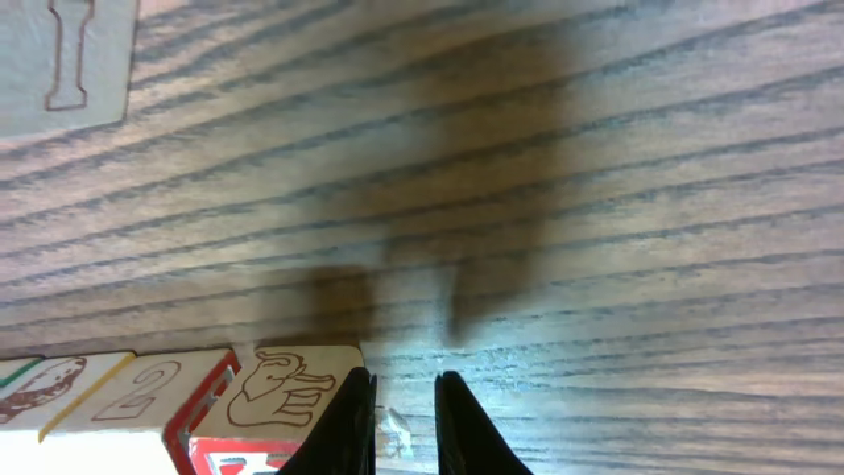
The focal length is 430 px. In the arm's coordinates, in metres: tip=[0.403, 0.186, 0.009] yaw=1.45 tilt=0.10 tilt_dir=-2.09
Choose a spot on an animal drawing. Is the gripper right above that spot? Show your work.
Animal drawing: at (285, 383)
Where the gripper would land: (423, 352)
Error right in the image ≈ -0.029 m
Error up in the image ≈ 0.001 m
Image right, in the arm's axes = (cos(yaw), sin(yaw)) = (cos(1.45), sin(1.45)) = (0.121, 0.993)
Image up, in the arm's axes = (-sin(yaw), cos(yaw)) = (-0.993, 0.121)
Move = error right · image right + error up · image up = -0.029 · (0.121, 0.993) + 0.001 · (-0.993, 0.121) = (-0.005, -0.029) m
Goal = tip + move = (0.403, 0.186) + (-0.005, -0.029) = (0.398, 0.157) m
Distance to move = √((-0.005)² + (-0.029)²) = 0.029 m
Lined up (within 0.02 m)? 0.029 ≥ 0.02, so no
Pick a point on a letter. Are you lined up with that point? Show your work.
Letter: at (66, 60)
Where the gripper would land: (423, 352)
Error right in the image ≈ -0.062 m
Error up in the image ≈ 0.068 m
Image right, in the arm's axes = (cos(yaw), sin(yaw)) = (cos(1.45), sin(1.45)) = (0.121, 0.993)
Image up, in the arm's axes = (-sin(yaw), cos(yaw)) = (-0.993, 0.121)
Move = error right · image right + error up · image up = -0.062 · (0.121, 0.993) + 0.068 · (-0.993, 0.121) = (-0.075, -0.053) m
Goal = tip + move = (0.403, 0.186) + (-0.075, -0.053) = (0.328, 0.133) m
Distance to move = √((-0.075)² + (-0.053)²) = 0.092 m
Lined up (within 0.02 m)? 0.092 ≥ 0.02, so no
